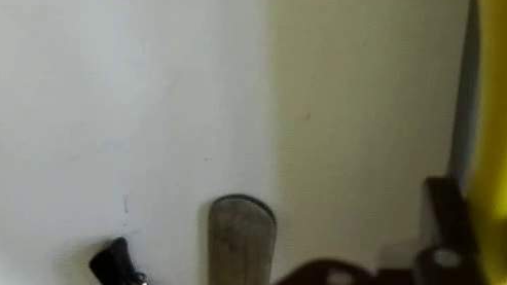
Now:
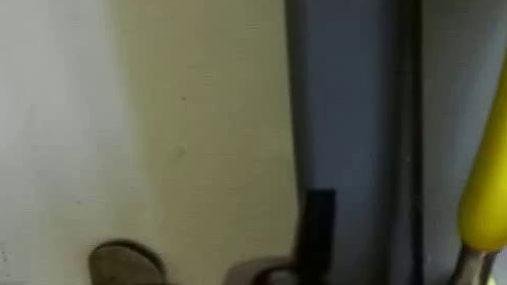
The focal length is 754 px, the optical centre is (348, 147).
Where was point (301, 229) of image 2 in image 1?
on the gripper
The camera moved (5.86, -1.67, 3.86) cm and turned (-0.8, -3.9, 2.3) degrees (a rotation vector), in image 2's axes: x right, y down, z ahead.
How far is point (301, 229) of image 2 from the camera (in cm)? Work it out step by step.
In image 1: it moves with the camera, so can't triangulate
Estimated depth ≈ 14.2 cm
